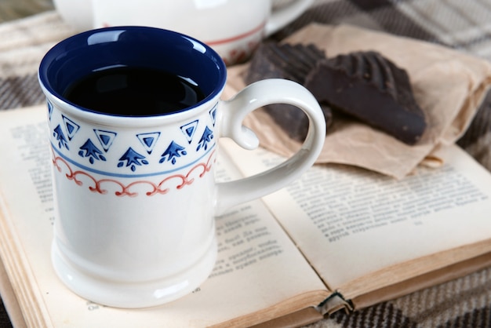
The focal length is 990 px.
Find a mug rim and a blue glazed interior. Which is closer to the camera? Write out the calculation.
Mug rim: pixel (110, 117), depth: about 40.3 cm
Blue glazed interior: pixel (132, 53), depth: about 46.0 cm
Compare the depths: 40.3 < 46.0
Closer to the camera: mug rim
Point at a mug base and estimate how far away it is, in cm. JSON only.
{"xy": [134, 289], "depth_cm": 46.4}
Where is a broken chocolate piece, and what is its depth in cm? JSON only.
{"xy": [370, 93], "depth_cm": 59.1}
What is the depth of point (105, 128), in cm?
40.8
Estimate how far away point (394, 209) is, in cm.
54.7
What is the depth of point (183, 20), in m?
0.623
